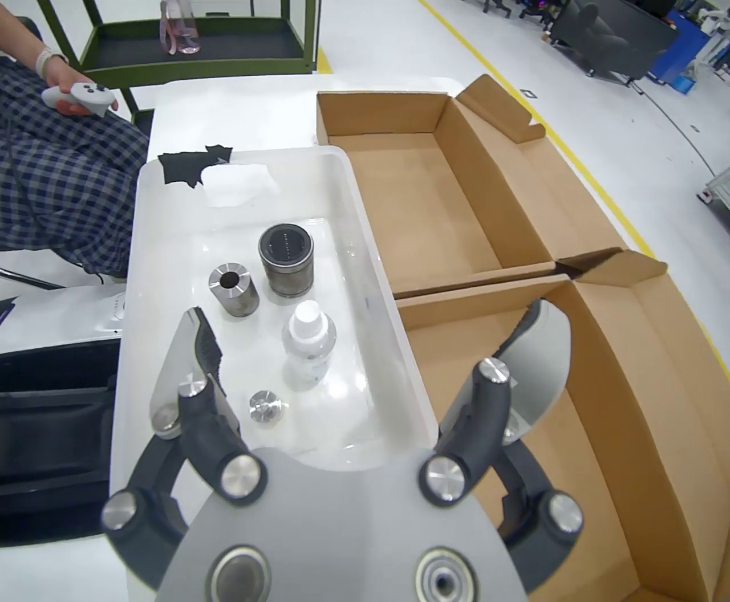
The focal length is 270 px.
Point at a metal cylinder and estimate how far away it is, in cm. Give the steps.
Location: (285, 245)
Edges: (286, 223), (286, 296)
Apparent size = 296 - 223 = 73 px
Physical size ≈ 7.8 cm
Distance from the camera = focal length · physical size / apparent size = 270 · 7.8 / 73 = 28.8 cm
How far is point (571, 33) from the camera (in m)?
2.693
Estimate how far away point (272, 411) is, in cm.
22.2
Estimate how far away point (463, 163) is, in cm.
41.3
